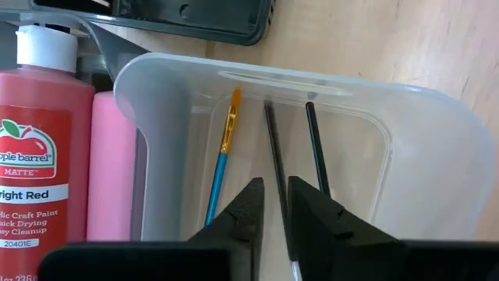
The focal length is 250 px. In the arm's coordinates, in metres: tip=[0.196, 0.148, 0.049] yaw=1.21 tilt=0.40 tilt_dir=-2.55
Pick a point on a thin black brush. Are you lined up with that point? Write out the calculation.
Thin black brush: pixel (274, 143)
Where the gripper would land: (297, 160)
Gap right in the picture ≈ -0.016 m
Gap up in the picture ≈ 0.011 m
Picture right, in the arm's axes = (cos(yaw), sin(yaw)) = (cos(1.21), sin(1.21)) = (0.353, 0.936)
Picture up, in the arm's axes = (-sin(yaw), cos(yaw)) = (-0.936, 0.353)
Move = gap right · picture right + gap up · picture up = -0.016 · (0.353, 0.936) + 0.011 · (-0.936, 0.353) = (-0.016, -0.011) m
Target = tip + move = (0.196, 0.148) + (-0.016, -0.011) = (0.180, 0.137) m
Length of the move = √((-0.016)² + (-0.011)²) = 0.019 m
Lined up (within 0.02 m)? 0.019 < 0.02, so yes
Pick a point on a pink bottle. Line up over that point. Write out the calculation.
Pink bottle: pixel (113, 172)
Where the gripper would land: (297, 160)
Gap right in the picture ≈ -0.099 m
Gap up in the picture ≈ -0.002 m
Picture right, in the arm's axes = (cos(yaw), sin(yaw)) = (cos(1.21), sin(1.21)) = (0.353, 0.936)
Picture up, in the arm's axes = (-sin(yaw), cos(yaw)) = (-0.936, 0.353)
Move = gap right · picture right + gap up · picture up = -0.099 · (0.353, 0.936) + (-0.002) · (-0.936, 0.353) = (-0.033, -0.093) m
Target = tip + move = (0.196, 0.148) + (-0.033, -0.093) = (0.163, 0.055) m
Length of the move = √((-0.033)² + (-0.093)²) = 0.099 m
Lined up to begin with (within 0.02 m)? 0.099 ≥ 0.02, so no
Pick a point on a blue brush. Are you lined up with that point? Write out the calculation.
Blue brush: pixel (222, 167)
Where the gripper would land: (297, 160)
Gap right in the picture ≈ -0.052 m
Gap up in the picture ≈ -0.007 m
Picture right, in the arm's axes = (cos(yaw), sin(yaw)) = (cos(1.21), sin(1.21)) = (0.353, 0.936)
Picture up, in the arm's axes = (-sin(yaw), cos(yaw)) = (-0.936, 0.353)
Move = gap right · picture right + gap up · picture up = -0.052 · (0.353, 0.936) + (-0.007) · (-0.936, 0.353) = (-0.012, -0.051) m
Target = tip + move = (0.196, 0.148) + (-0.012, -0.051) = (0.184, 0.097) m
Length of the move = √((-0.012)² + (-0.051)²) = 0.052 m
Lined up (within 0.02 m)? 0.052 ≥ 0.02, so no
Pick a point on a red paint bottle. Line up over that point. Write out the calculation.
Red paint bottle: pixel (35, 157)
Where the gripper would land: (297, 160)
Gap right in the picture ≈ -0.126 m
Gap up in the picture ≈ 0.009 m
Picture right, in the arm's axes = (cos(yaw), sin(yaw)) = (cos(1.21), sin(1.21)) = (0.353, 0.936)
Picture up, in the arm's axes = (-sin(yaw), cos(yaw)) = (-0.936, 0.353)
Move = gap right · picture right + gap up · picture up = -0.126 · (0.353, 0.936) + 0.009 · (-0.936, 0.353) = (-0.053, -0.115) m
Target = tip + move = (0.196, 0.148) + (-0.053, -0.115) = (0.143, 0.033) m
Length of the move = √((-0.053)² + (-0.115)²) = 0.127 m
Lined up to begin with (within 0.02 m)? 0.127 ≥ 0.02, so no
